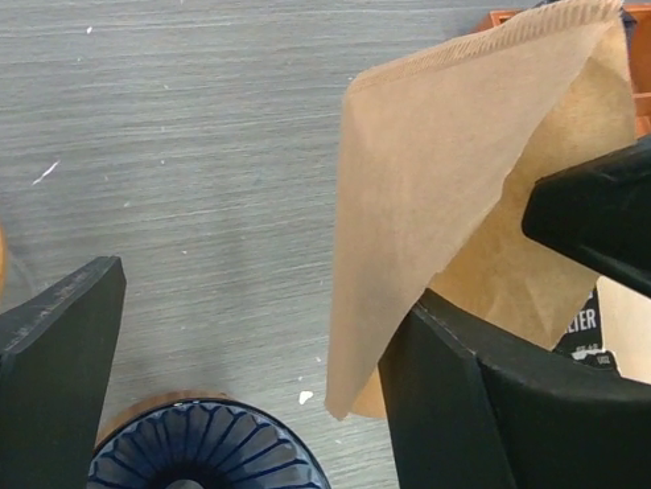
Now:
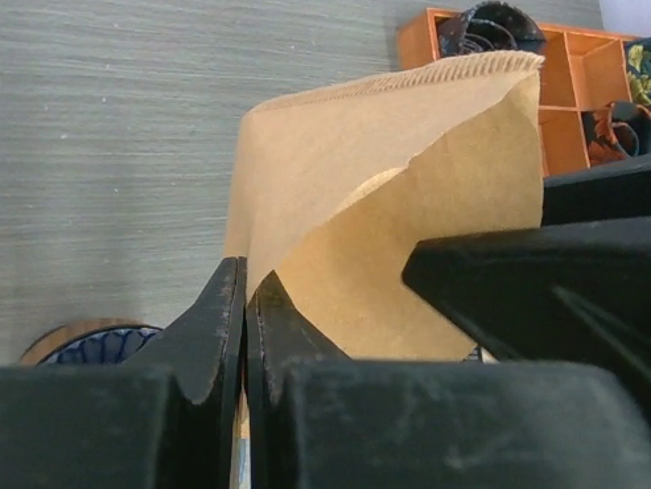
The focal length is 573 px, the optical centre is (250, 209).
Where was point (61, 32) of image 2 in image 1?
[114, 102]
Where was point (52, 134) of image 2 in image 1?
[114, 203]
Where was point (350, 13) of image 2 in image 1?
[407, 34]
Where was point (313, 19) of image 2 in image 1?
[368, 46]
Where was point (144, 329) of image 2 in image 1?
[207, 402]
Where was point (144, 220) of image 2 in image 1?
[217, 279]
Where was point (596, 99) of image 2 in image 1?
out of view
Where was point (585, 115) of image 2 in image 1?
out of view
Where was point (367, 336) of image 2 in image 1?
hidden
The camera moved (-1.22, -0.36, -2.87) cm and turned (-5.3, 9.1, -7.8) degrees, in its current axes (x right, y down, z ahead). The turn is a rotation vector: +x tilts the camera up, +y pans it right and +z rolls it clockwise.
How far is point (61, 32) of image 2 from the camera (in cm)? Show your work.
Same point in image 1: (114, 102)
Lens distortion: small
With the camera's turn undone = (114, 102) rotated by (5.3, -9.1, 7.8) degrees = (30, 14)
Parallax in x = 30 - 61 = -31 px
Pixels from centre = 30 - 250 = -220 px
Depth = (focal length * move right - pixels from centre * move ahead) / parallax = (573 * (-1.22) - (-220) * (-2.87)) / (-31) = (-699.06 - 631.4) / (-31) = -1330.46 / (-31) = 42.9 cm
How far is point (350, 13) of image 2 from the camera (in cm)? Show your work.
Same point in image 1: (407, 34)
Lens distortion: small
With the camera's turn undone = (407, 34) rotated by (5.3, -9.1, 7.8) degrees = (342, -2)
Parallax in y = -2 - 13 = -15 px
Pixels from centre = -2 - 209 = -211 px
Depth = (focal length * move down - pixels from centre * move ahead) / parallax = (573 * (-0.36) - (-211) * (-2.87)) / (-15) = (-206.28 - 605.57) / (-15) = -811.85 / (-15) = 54.1 cm
